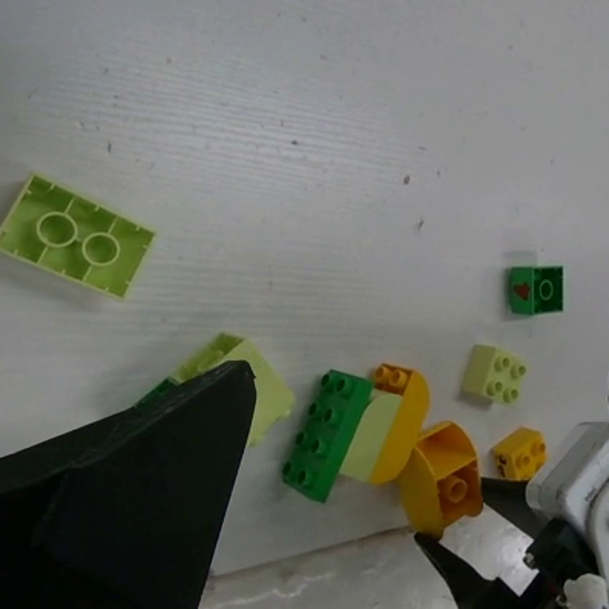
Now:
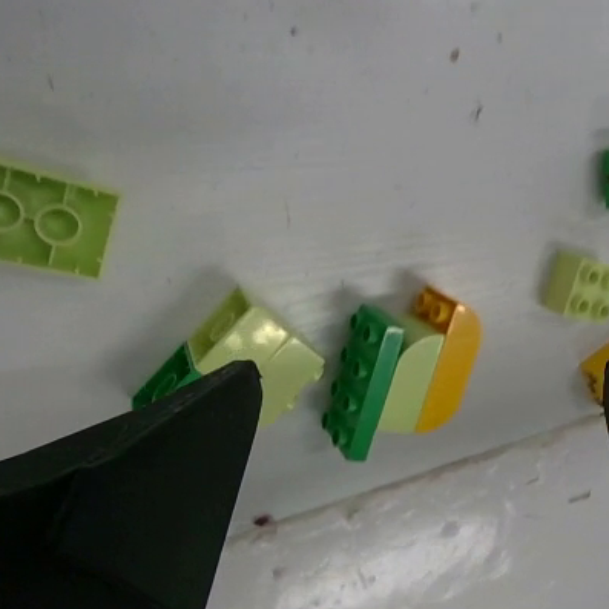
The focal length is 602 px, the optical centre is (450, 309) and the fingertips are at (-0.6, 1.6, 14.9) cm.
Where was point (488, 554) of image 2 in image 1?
out of view
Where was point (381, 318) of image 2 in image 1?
[350, 376]
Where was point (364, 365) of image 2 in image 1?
[335, 412]
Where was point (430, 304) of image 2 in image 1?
[388, 374]
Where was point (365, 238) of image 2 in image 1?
[331, 310]
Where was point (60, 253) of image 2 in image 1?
[95, 273]
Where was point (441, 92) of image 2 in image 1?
[394, 206]
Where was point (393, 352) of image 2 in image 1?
[361, 402]
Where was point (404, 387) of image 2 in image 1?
[365, 436]
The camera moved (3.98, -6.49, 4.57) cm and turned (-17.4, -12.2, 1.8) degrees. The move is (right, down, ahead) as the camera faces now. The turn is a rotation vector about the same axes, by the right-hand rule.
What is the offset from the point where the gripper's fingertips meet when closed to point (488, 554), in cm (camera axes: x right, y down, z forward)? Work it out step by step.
In image 1: out of view, so can't triangulate
Depth by eye: about 35.8 cm
Right of the camera = (x - centre x) * depth / focal length = (488 - 450) * 35.8 / 602 = 2.3 cm
Down from the camera = (y - centre y) * depth / focal length = (554 - 309) * 35.8 / 602 = 14.6 cm
From the fingertips = (right, down, depth) - fingertips = (2.3, 14.6, 35.8) - (-0.6, 1.6, 14.9) = (2.9, 13.0, 20.9) cm
If I closed now, would that point be between the fingertips? no
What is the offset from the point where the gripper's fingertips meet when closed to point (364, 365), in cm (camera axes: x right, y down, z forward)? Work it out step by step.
In image 1: (335, 412)
Lens distortion: small
Without the rotation = (335, 412) rotated by (17.4, 12.2, -1.8) degrees = (466, 228)
Shift in y = 228 - 365 = -137 px
Pixels from centre = 228 - 309 = -81 px
Depth = (focal length * move down - pixels from centre * move ahead) / shift = (602 * (-6.49) - (-81) * 4.57) / (-137) = (-3906.98 - (-370.17)) / (-137) = -3536.81 / (-137) = 25.8 cm
Right of the camera = (x - centre x) * depth / focal length = (364 - 450) * 25.8 / 602 = -3.7 cm
Down from the camera = (y - centre y) * depth / focal length = (365 - 309) * 25.8 / 602 = 2.4 cm
From the fingertips = (right, down, depth) - fingertips = (-3.7, 2.4, 25.8) - (-0.6, 1.6, 14.9) = (-3.1, 0.8, 10.9) cm
If I closed now, would that point be between the fingertips? no
